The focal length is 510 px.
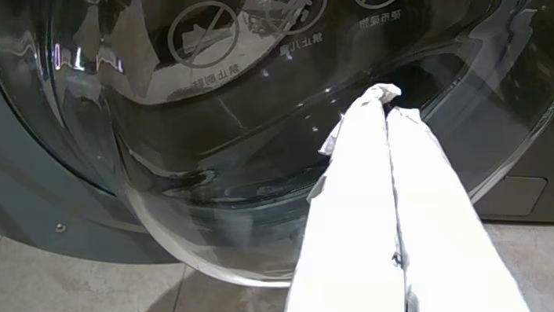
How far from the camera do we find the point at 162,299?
0.869 meters

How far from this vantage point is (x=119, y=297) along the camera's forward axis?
87.9cm

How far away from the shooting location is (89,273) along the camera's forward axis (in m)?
0.914

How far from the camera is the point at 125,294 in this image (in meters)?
0.882

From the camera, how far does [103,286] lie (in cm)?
89.4

